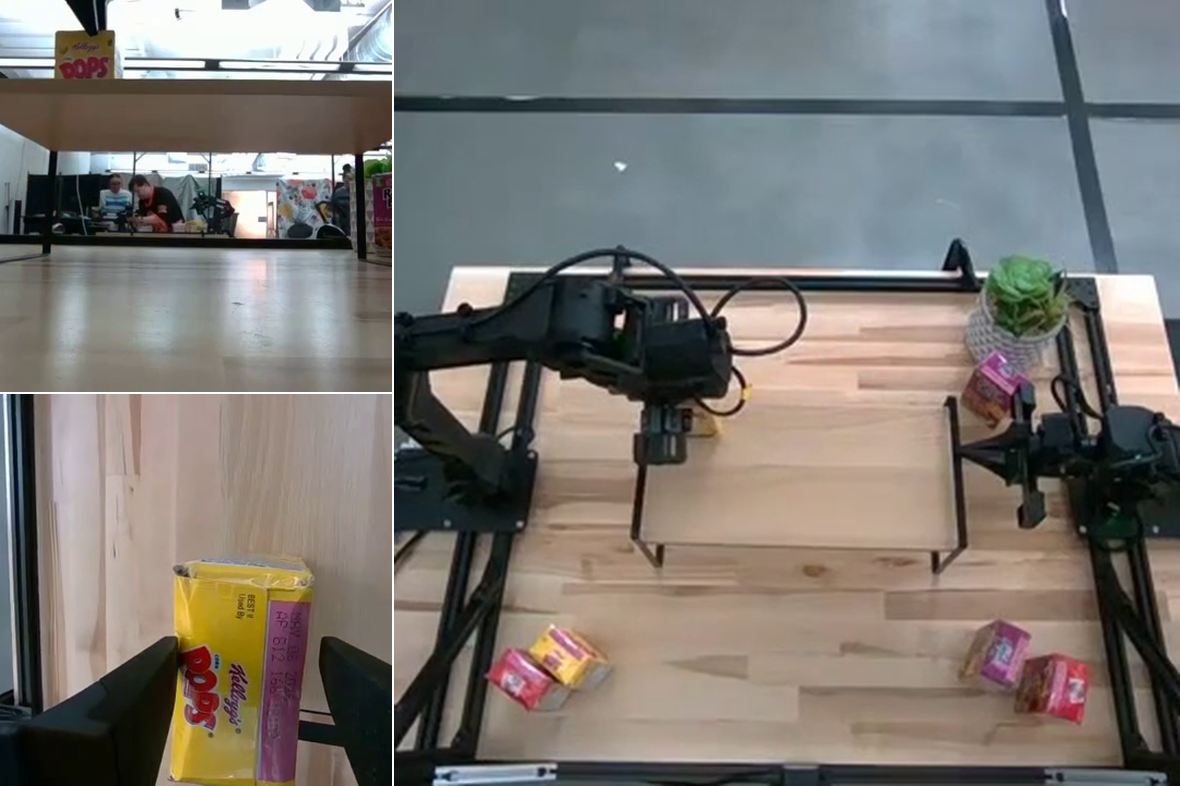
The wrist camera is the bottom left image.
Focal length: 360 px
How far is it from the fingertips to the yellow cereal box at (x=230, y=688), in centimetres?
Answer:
approximately 1.3cm
